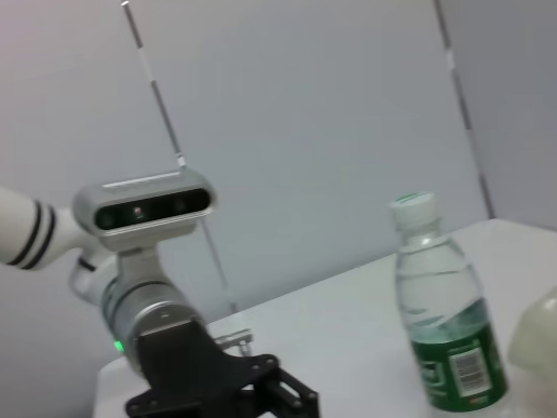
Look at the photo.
- Find the distance between point (x=496, y=287) and the camera.
- Somewhere near 71.0 cm.
- Estimate depth: point (x=255, y=287).
- It's about 92.0 cm away.
- Calculate the distance from point (x=222, y=328) to point (x=496, y=287).
- Roughly 34.4 cm.
- Please tell me the depth of point (x=525, y=95) as seen from the camera.
- Close to 78.5 cm.
- What is the distance between the camera and point (x=62, y=399)?
- Close to 87.2 cm.
